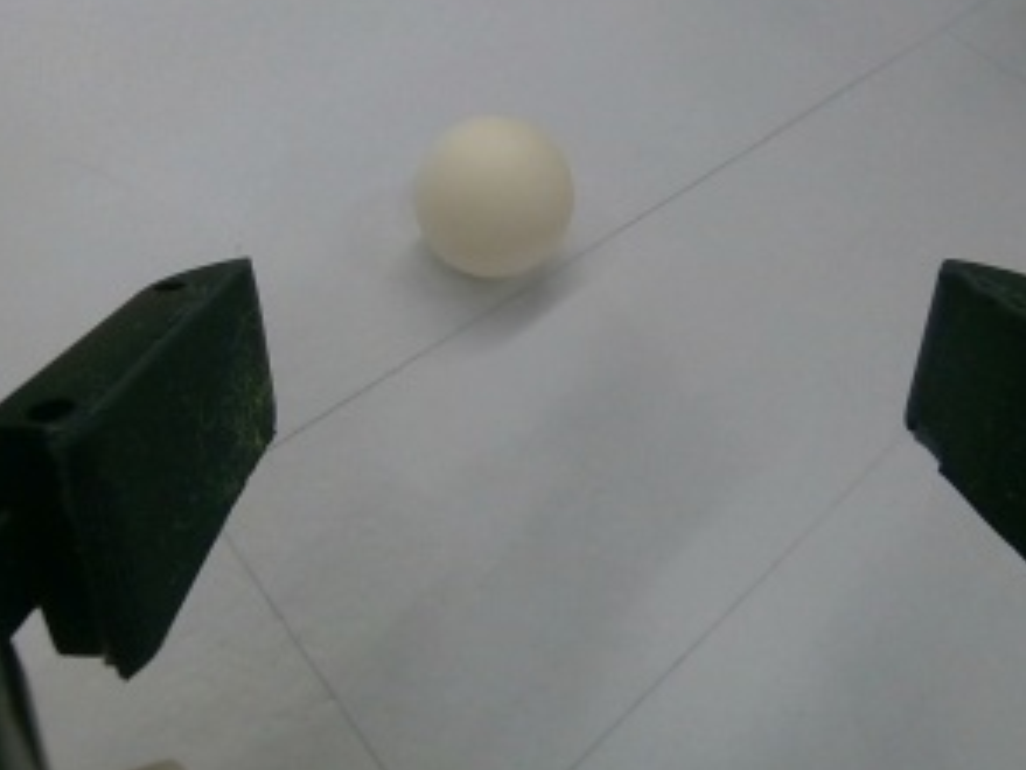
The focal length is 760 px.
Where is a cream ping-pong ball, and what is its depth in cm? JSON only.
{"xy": [495, 183], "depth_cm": 17.7}
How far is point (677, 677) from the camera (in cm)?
15.4
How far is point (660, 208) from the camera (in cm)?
22.3
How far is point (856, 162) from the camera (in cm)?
24.4
